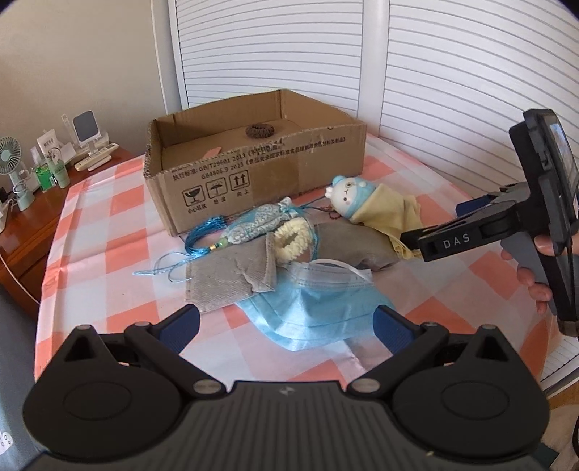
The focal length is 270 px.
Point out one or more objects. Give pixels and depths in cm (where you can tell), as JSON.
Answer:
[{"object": "grey cloth pouch", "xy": [231, 275], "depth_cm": 21.3}, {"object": "cream scrunchie", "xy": [289, 238], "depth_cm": 24.0}, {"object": "blue-capped plush toy", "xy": [349, 195], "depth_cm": 26.0}, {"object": "blue face mask", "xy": [318, 311], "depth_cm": 16.1}, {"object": "cardboard box", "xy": [253, 174], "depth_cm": 26.7}, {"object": "small fan", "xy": [11, 159]}]

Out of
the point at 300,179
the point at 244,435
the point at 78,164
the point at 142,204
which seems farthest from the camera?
the point at 78,164

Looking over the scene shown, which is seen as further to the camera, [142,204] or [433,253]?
[142,204]

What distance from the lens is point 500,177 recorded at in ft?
1.175

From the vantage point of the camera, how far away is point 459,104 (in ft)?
1.127

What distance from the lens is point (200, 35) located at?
645mm

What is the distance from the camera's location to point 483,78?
284 millimetres

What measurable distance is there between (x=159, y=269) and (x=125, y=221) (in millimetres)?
110

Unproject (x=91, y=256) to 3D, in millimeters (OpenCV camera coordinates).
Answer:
(-227, 15, 256)

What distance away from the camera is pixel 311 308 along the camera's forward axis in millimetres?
159

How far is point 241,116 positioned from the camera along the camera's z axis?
452 millimetres

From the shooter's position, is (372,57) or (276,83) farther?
(276,83)

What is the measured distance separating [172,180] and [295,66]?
49.8cm

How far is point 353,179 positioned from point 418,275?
0.115m

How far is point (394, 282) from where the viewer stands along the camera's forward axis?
0.735 feet

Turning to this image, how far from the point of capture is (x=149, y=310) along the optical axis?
0.212 metres

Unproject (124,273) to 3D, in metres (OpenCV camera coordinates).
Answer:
(-0.166, 0.031, 0.240)

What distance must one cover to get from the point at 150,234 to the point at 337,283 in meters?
0.220
